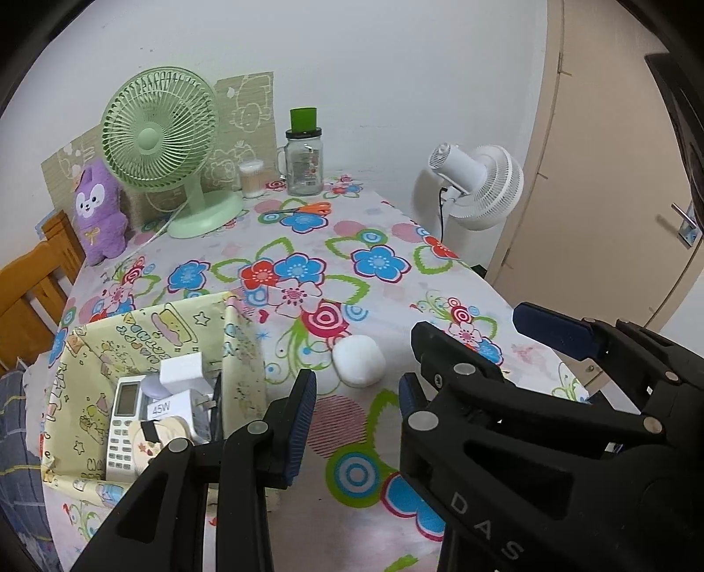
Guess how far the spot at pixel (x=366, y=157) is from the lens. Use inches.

26.5 inches

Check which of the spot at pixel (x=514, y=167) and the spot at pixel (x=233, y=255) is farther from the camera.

The spot at pixel (x=514, y=167)

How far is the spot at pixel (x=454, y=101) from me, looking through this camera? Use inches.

24.7 inches

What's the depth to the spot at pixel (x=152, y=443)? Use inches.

6.1 inches

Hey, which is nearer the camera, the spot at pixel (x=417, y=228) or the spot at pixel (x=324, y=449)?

The spot at pixel (x=324, y=449)

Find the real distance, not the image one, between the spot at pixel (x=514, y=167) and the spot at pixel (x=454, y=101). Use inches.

11.7 inches

